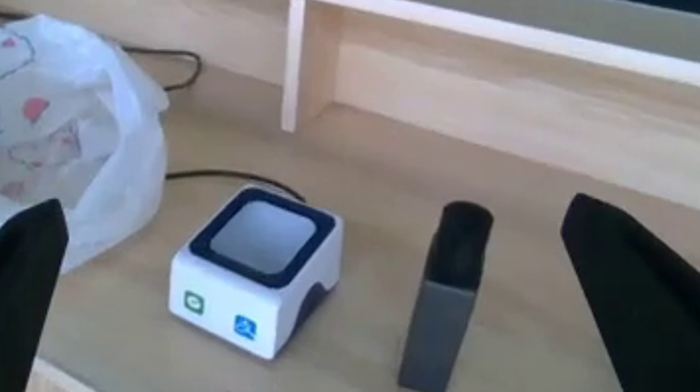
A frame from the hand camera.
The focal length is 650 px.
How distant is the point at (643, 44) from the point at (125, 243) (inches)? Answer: 18.2 inches
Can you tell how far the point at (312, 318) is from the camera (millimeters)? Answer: 496 millimeters
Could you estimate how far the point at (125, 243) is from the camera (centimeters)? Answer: 54.4 centimeters
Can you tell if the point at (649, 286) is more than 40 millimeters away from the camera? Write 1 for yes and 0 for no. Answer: 1
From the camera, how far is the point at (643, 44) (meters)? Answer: 0.573 meters
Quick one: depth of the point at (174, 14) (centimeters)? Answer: 84.0 centimeters
